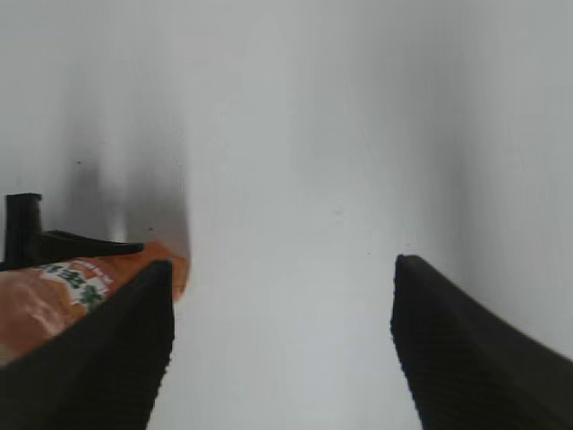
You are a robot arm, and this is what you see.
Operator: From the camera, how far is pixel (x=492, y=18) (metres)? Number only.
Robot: 0.355
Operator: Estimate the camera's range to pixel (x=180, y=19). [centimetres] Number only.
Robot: 40.8
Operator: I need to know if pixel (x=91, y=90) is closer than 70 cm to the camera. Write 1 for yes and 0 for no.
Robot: 1
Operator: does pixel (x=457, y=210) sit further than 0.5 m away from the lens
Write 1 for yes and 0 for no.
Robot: 0
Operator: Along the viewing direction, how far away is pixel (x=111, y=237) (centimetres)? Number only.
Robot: 42.6
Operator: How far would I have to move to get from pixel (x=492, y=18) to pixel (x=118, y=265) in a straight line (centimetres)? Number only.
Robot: 35.8
